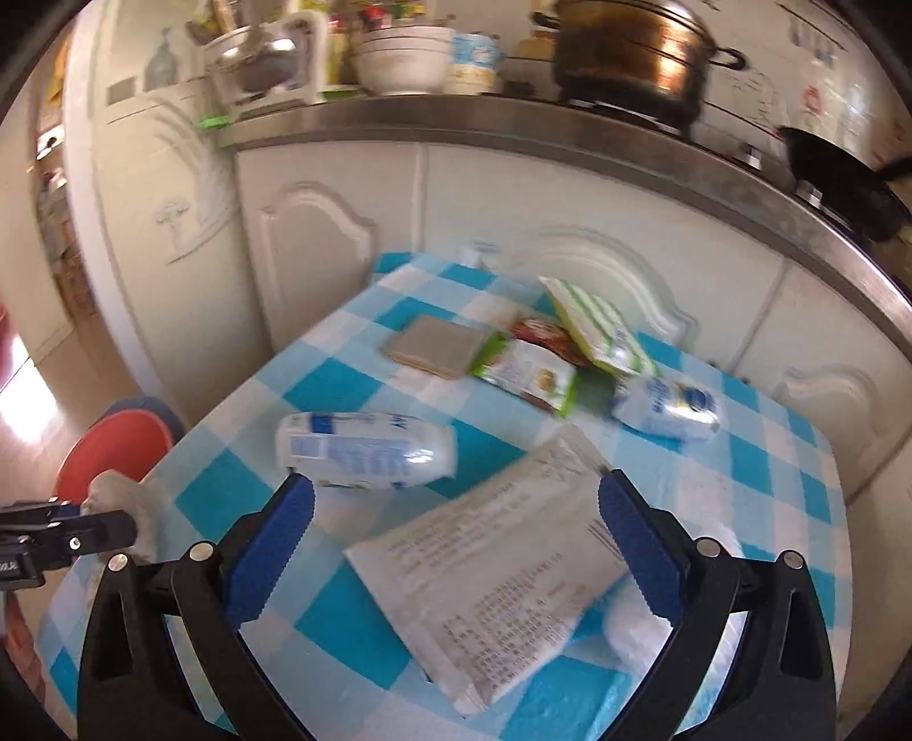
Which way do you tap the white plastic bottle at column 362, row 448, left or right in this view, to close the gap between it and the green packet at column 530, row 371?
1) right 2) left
1)
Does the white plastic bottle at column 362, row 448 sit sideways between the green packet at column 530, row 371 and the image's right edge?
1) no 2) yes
1)
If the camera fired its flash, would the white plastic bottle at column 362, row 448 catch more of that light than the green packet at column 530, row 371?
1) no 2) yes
2)
